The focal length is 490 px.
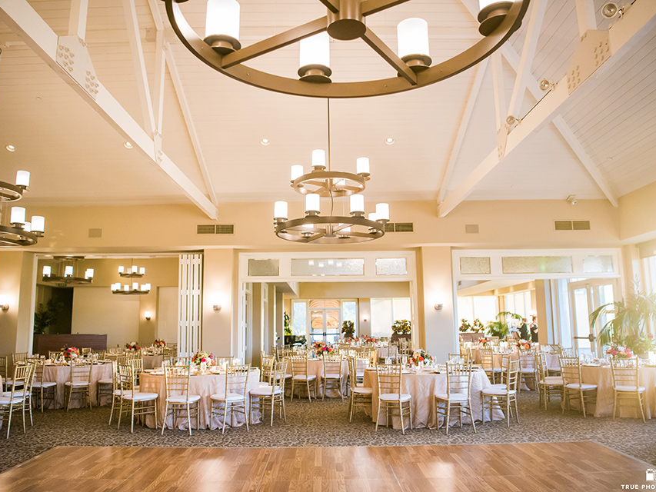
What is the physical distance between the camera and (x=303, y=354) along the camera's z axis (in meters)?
11.4

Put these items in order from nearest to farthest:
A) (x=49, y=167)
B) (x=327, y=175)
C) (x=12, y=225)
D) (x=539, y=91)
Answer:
(x=327, y=175) → (x=12, y=225) → (x=539, y=91) → (x=49, y=167)

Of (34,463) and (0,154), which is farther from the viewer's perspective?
(0,154)

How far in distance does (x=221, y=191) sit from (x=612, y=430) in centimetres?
886

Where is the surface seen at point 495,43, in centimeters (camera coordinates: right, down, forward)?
(69, -83, 200)

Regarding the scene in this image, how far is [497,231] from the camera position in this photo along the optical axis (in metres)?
11.7

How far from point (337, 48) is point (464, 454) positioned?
21.9 ft

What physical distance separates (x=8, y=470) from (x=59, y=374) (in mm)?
4358

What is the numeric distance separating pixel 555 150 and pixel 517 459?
283 inches

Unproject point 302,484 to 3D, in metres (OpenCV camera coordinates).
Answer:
(-0.25, 2.31, 4.73)

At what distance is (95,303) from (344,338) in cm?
933

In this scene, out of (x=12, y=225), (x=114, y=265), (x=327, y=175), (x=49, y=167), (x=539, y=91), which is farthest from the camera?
(x=114, y=265)

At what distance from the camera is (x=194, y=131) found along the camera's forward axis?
9.97m

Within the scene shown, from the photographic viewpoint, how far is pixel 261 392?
25.2 feet

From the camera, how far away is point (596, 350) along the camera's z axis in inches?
503

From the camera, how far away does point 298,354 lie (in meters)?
11.8

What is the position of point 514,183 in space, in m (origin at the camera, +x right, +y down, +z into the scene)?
(4.31, -1.45, 11.35)

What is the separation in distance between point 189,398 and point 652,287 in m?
10.8

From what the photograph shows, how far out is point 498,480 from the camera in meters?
4.81

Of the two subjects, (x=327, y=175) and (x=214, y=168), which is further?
(x=214, y=168)

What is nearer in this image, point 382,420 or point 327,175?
point 327,175

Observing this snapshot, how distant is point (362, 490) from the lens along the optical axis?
4.56 meters

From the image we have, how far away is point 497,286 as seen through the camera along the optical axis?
20498 mm
